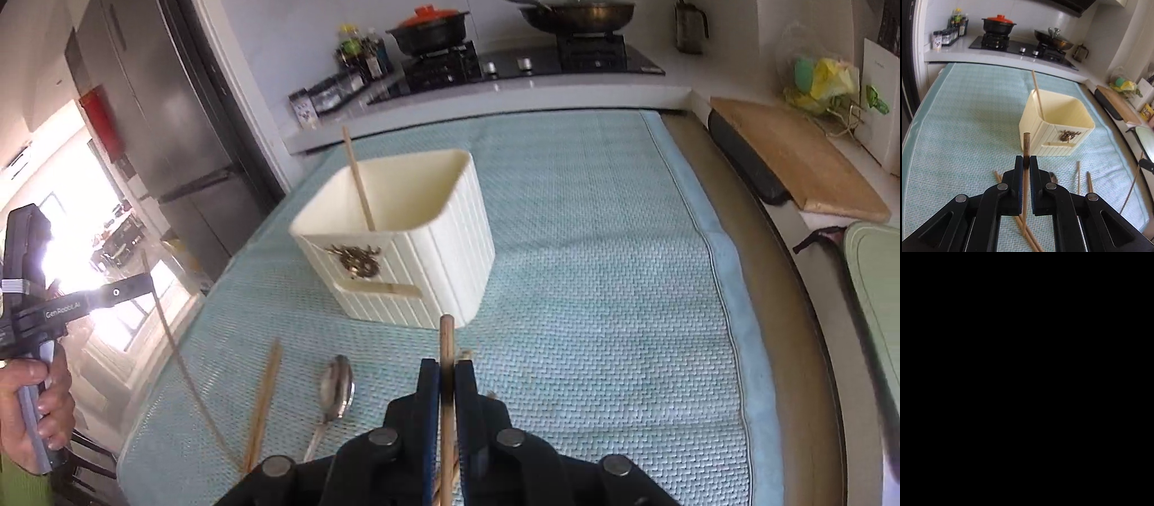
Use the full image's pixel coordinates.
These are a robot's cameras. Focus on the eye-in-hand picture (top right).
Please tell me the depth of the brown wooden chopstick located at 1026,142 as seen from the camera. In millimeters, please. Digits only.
152
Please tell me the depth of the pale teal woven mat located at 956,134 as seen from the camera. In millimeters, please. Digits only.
328
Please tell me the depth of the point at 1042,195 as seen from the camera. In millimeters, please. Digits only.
75
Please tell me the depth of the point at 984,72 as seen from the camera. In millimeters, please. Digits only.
586
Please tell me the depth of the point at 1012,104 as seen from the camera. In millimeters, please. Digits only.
483
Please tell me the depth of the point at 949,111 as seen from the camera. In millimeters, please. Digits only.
372
